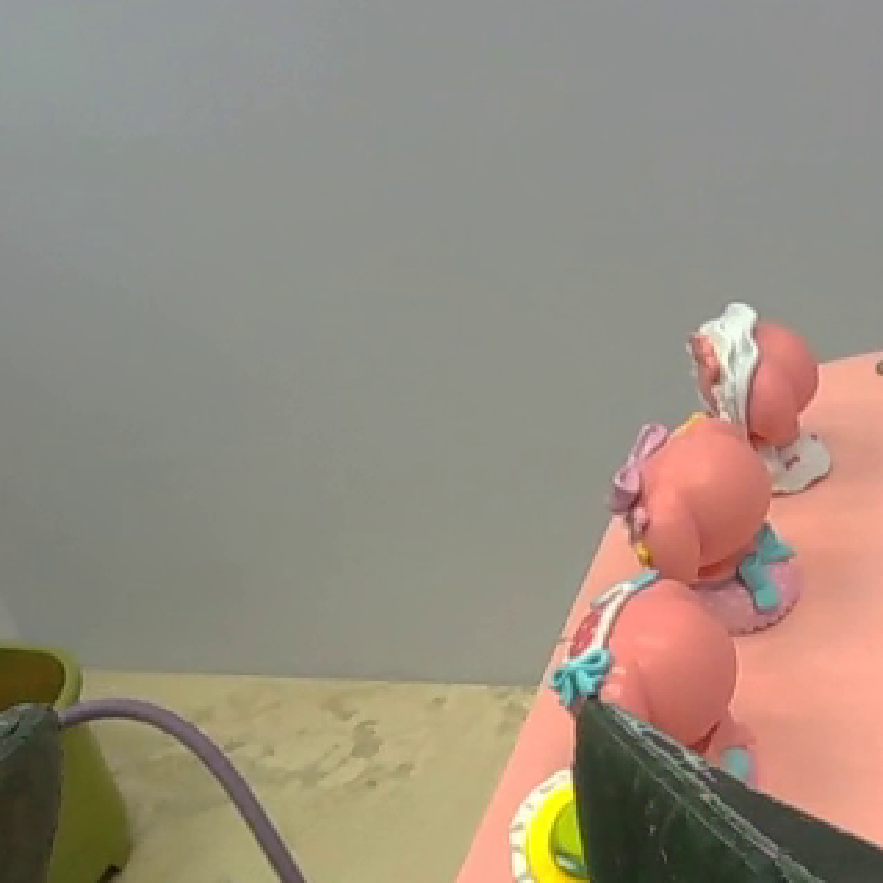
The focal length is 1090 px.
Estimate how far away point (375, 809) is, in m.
0.834
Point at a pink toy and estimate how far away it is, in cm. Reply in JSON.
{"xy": [757, 372], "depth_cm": 34.5}
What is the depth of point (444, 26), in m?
0.634
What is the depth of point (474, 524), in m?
0.834
